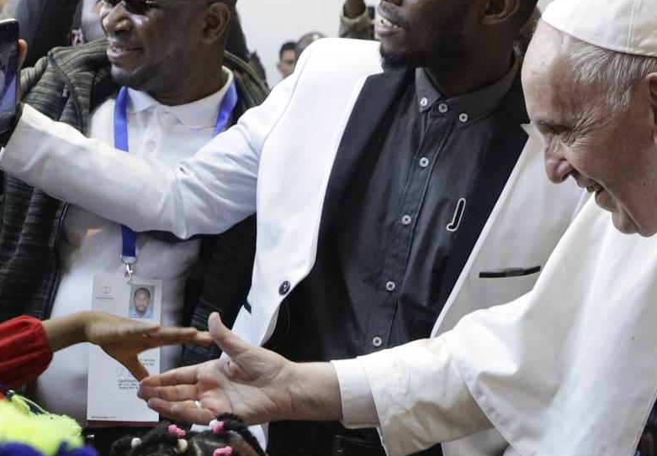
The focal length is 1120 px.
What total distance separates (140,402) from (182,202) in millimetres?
494

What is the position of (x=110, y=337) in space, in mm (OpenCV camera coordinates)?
(-457, 229, 2360)

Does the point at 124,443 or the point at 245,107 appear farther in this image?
the point at 245,107

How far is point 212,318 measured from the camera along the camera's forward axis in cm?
205

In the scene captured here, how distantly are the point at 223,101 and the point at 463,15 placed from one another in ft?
2.51

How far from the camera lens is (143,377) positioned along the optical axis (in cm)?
239

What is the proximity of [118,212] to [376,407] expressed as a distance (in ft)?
2.73

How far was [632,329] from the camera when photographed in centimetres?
208

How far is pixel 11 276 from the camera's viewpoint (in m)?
2.75

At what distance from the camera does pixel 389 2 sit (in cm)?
253

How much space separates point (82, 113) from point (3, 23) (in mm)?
419

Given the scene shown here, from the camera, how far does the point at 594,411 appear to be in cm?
208

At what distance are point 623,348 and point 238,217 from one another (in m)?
1.07

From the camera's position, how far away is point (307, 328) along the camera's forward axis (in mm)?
2497

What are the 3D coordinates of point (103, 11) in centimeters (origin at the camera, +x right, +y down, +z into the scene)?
(-58, -56, 289)

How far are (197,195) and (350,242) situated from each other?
445mm

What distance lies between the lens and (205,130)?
9.66 feet

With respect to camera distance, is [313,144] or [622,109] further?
[313,144]

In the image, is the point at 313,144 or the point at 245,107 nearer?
the point at 313,144

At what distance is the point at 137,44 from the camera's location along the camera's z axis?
2832 millimetres

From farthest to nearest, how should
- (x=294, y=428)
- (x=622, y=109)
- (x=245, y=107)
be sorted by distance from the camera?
(x=245, y=107) > (x=294, y=428) > (x=622, y=109)

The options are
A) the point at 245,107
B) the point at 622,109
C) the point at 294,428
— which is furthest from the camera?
the point at 245,107

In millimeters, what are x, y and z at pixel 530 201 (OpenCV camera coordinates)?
(429, -55, 2379)
